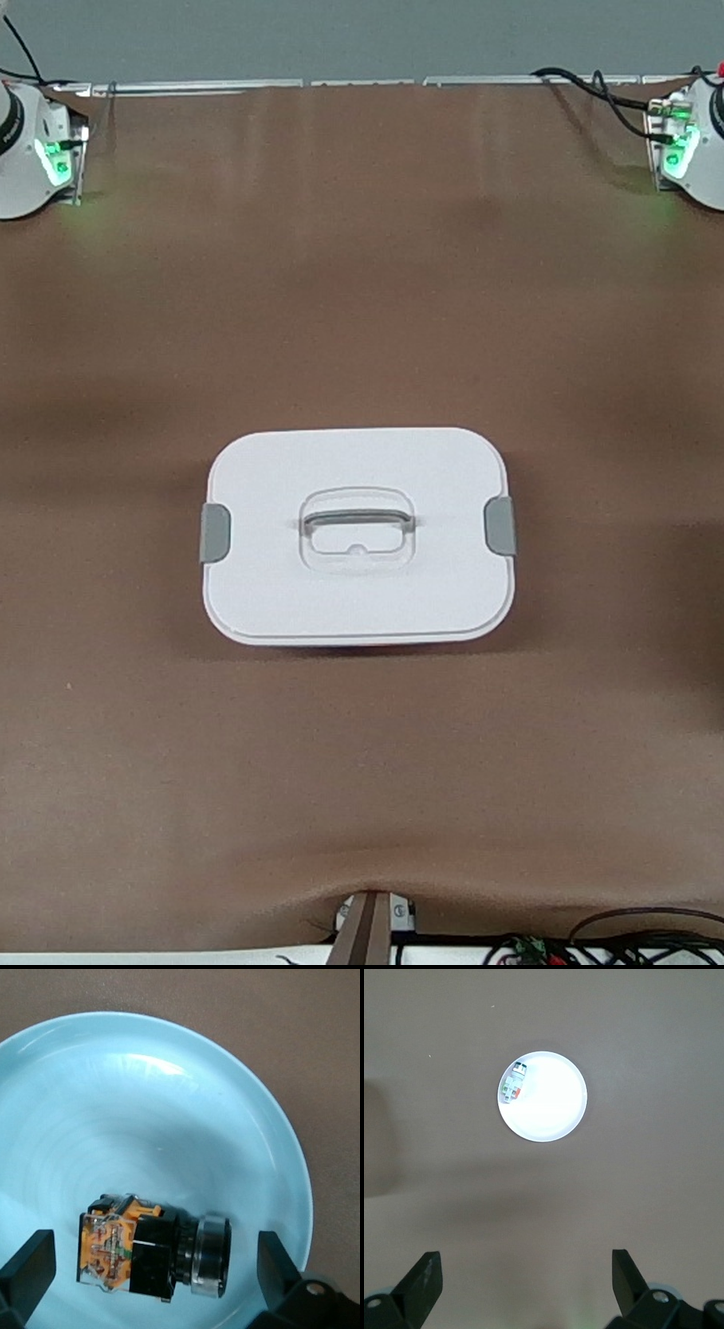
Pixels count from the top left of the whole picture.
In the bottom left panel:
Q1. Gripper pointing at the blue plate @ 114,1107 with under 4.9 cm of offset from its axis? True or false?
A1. False

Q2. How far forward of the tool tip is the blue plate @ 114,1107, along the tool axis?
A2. 9 mm more.

